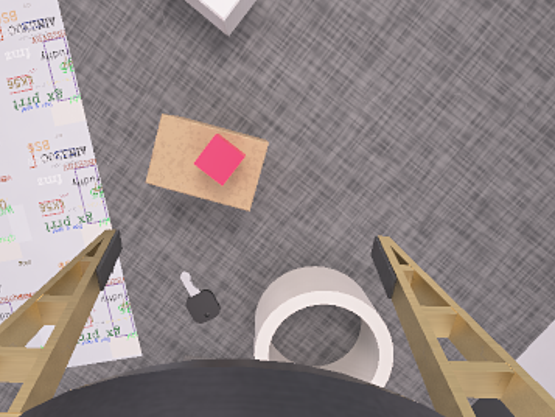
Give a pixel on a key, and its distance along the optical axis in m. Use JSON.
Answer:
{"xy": [199, 301], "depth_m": 0.321}

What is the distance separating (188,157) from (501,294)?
0.874 ft

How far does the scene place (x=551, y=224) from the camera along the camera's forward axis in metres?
0.328

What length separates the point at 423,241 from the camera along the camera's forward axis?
0.325m

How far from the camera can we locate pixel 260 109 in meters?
0.298

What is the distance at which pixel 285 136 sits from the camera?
0.303 meters

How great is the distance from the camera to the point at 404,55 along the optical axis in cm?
29.6

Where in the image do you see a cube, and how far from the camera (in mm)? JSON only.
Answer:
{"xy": [219, 159], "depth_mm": 219}

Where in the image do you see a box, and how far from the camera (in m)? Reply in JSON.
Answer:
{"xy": [182, 154], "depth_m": 0.238}

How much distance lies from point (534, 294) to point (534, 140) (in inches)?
4.73

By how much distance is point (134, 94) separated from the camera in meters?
0.290

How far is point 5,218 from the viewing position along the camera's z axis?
0.303 metres

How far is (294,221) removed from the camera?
316 mm

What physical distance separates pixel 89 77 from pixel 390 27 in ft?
0.741

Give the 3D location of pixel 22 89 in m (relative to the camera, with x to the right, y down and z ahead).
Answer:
(-0.195, -0.091, 0.284)

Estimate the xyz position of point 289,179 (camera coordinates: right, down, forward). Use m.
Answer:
(0.008, -0.023, 0.310)
